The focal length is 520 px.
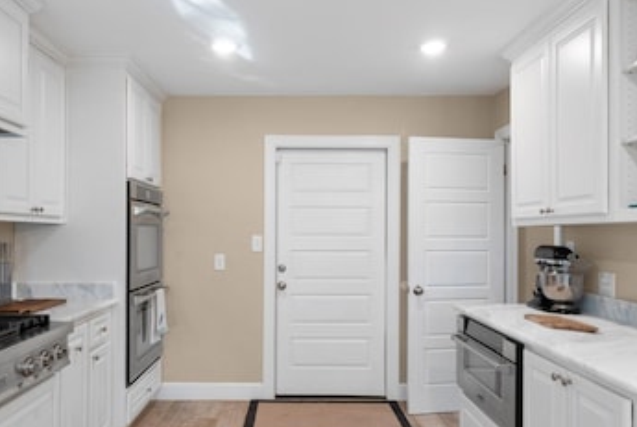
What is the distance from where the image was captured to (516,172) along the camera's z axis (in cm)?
312

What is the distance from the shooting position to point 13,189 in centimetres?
261

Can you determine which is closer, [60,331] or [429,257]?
[60,331]

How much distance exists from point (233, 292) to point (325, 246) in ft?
2.71

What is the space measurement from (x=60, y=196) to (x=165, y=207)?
102cm

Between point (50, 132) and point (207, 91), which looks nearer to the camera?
point (50, 132)

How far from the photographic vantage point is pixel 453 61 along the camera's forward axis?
344 centimetres

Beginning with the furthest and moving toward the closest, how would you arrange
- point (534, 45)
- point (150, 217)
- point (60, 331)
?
1. point (150, 217)
2. point (534, 45)
3. point (60, 331)

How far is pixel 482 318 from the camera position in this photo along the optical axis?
2754 millimetres

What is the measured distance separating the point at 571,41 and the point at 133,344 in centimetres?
298

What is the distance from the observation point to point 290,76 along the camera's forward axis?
145 inches

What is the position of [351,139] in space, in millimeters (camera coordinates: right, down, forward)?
(249, -579, 4145)

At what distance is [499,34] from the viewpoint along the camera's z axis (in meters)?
2.99

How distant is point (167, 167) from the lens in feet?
13.5

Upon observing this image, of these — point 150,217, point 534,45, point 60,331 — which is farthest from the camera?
point 150,217

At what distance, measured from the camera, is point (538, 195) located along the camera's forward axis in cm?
285

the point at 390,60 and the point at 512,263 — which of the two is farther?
the point at 512,263

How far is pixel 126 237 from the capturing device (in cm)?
320

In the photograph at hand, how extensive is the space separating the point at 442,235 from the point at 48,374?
9.15ft

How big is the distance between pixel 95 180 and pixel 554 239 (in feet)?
9.48

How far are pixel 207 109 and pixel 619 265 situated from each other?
3.00m

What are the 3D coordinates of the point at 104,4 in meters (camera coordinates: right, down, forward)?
(-1.06, -1.02, 2.51)

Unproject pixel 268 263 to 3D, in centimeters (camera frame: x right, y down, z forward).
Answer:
(-41, 40, 408)
